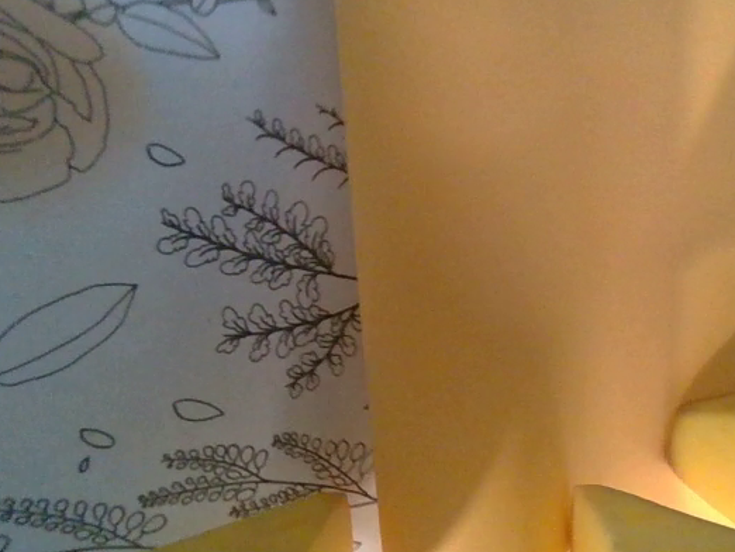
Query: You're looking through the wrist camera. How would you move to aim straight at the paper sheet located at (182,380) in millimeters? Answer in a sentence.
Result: Adjust 42mm to the left and 28mm up.
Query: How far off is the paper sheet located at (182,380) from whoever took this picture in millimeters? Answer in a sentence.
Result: The camera is 81mm from the paper sheet located at (182,380).
